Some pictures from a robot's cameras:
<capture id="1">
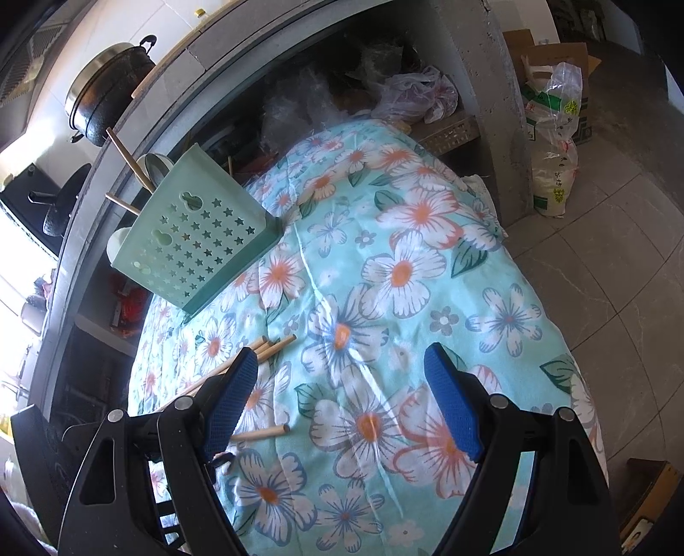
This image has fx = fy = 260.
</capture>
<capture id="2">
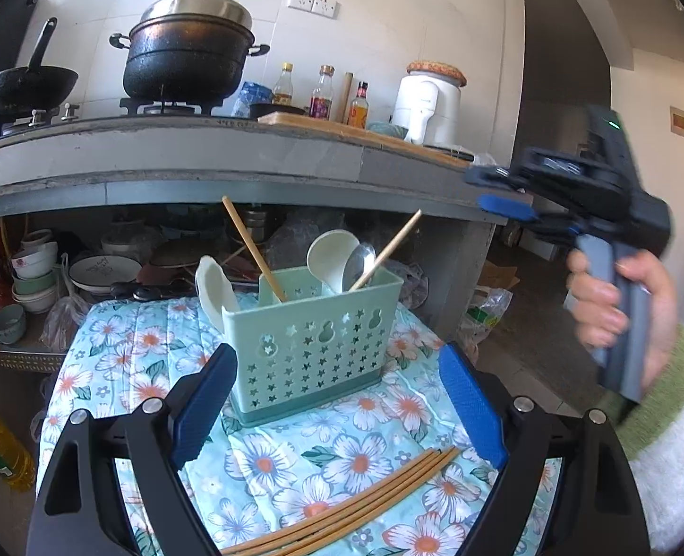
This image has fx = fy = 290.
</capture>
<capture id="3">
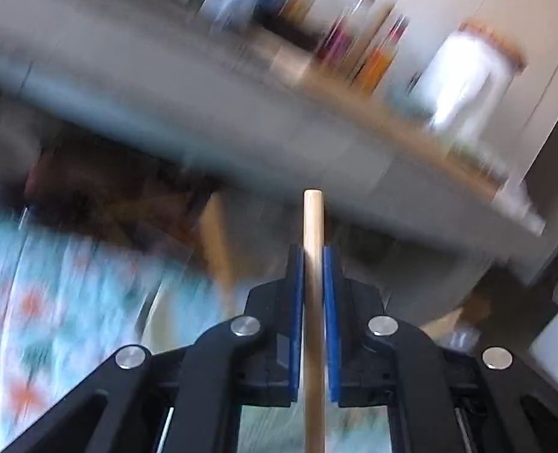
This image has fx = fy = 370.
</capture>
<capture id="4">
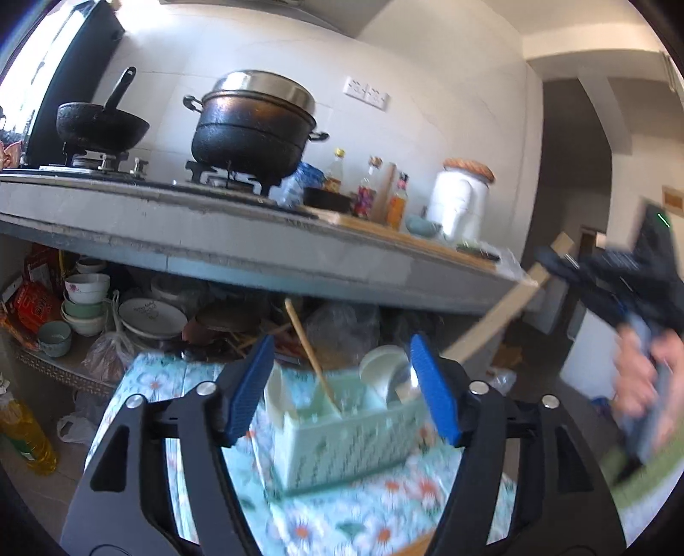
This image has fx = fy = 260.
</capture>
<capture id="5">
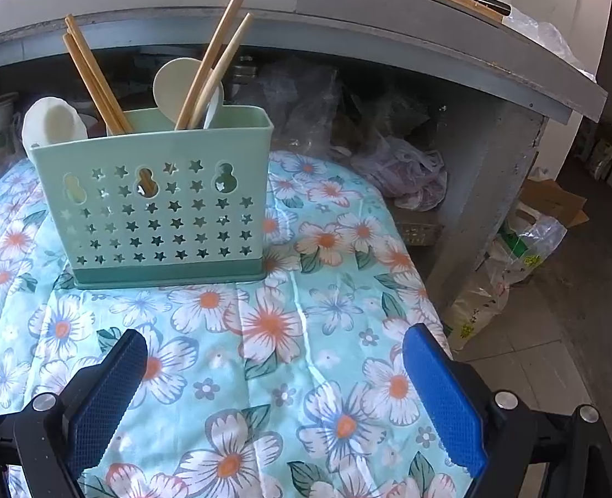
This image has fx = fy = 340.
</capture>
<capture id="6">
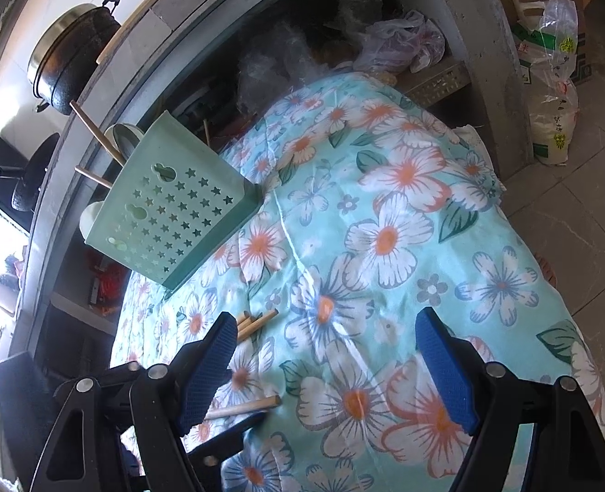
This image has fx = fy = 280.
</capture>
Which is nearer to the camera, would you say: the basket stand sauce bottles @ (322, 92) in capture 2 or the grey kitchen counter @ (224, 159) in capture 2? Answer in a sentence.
The grey kitchen counter is closest.

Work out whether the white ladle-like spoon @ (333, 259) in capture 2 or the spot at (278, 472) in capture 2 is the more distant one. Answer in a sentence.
The white ladle-like spoon @ (333, 259) in capture 2 is farther.

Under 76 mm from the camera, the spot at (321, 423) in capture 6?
No

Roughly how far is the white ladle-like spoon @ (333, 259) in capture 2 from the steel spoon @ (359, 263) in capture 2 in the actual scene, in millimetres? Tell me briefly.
Best guess: 30 mm.

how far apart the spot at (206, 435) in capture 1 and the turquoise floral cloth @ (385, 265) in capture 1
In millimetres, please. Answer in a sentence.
It comes to 160 mm.

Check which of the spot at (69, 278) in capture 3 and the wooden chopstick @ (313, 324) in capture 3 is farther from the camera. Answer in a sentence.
I think the spot at (69, 278) in capture 3.

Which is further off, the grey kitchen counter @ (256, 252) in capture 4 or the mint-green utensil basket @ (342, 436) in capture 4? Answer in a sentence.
The grey kitchen counter is further away.

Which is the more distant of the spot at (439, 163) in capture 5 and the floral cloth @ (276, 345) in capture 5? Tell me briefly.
Farther: the spot at (439, 163) in capture 5

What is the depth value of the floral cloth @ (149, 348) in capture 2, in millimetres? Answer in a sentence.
The depth is 312 mm.

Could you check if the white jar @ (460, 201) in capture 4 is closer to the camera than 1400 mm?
Yes

